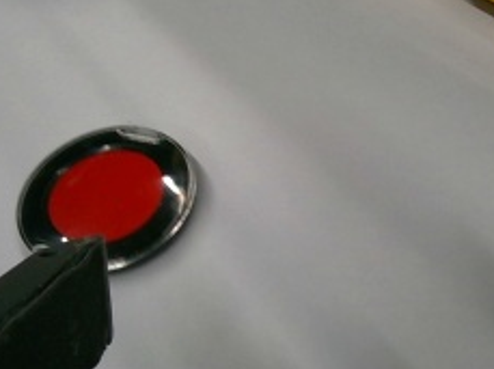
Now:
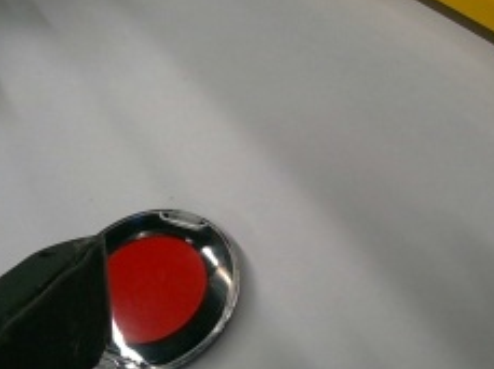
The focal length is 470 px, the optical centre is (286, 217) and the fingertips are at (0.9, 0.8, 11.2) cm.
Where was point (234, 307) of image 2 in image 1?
[189, 211]
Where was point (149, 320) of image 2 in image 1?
[107, 223]
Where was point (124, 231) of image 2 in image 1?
[83, 145]
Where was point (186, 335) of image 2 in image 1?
[144, 234]
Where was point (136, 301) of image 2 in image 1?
[95, 206]
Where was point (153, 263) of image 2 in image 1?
[110, 173]
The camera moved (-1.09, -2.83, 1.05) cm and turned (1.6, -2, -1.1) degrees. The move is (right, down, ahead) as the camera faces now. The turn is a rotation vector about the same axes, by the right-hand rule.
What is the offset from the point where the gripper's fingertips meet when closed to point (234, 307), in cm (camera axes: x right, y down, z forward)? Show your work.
Match in image 1: (189, 211)
Lens distortion: small
With the camera's turn undone = (189, 211) rotated by (-1.6, 2, 1.1) degrees = (206, 222)
Parallax in y = 222 - 307 = -85 px
Pixels from centre = 222 - 217 = 5 px
Depth = (focal length * move down - pixels from centre * move ahead) / parallax = (470 * (-2.83) - 5 * 1.05) / (-85) = (-1330.1 - 5.25) / (-85) = -1335.35 / (-85) = 15.7 cm
Right of the camera = (x - centre x) * depth / focal length = (234 - 286) * 15.7 / 470 = -1.7 cm
Down from the camera = (y - centre y) * depth / focal length = (307 - 217) * 15.7 / 470 = 3.0 cm
Offset = (right, down, depth) - fingertips = (-1.7, 3.0, 15.7) - (0.9, 0.8, 11.2) = (-2.6, 2.2, 4.5) cm
Is that point where the fingertips would close? no
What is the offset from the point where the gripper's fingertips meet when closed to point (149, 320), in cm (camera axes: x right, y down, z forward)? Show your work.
Match in image 1: (107, 223)
Lens distortion: small
With the camera's turn undone = (107, 223) rotated by (-1.6, 2, 1.1) degrees = (125, 233)
Parallax in y = 233 - 320 = -87 px
Pixels from centre = 233 - 217 = 16 px
Depth = (focal length * move down - pixels from centre * move ahead) / parallax = (470 * (-2.83) - 16 * 1.05) / (-87) = (-1330.1 - 16.8) / (-87) = -1346.9 / (-87) = 15.5 cm
Right of the camera = (x - centre x) * depth / focal length = (149 - 286) * 15.5 / 470 = -4.5 cm
Down from the camera = (y - centre y) * depth / focal length = (320 - 217) * 15.5 / 470 = 3.4 cm
Offset = (right, down, depth) - fingertips = (-4.5, 3.4, 15.5) - (0.9, 0.8, 11.2) = (-5.4, 2.6, 4.3) cm
Is that point where the fingertips would close? no
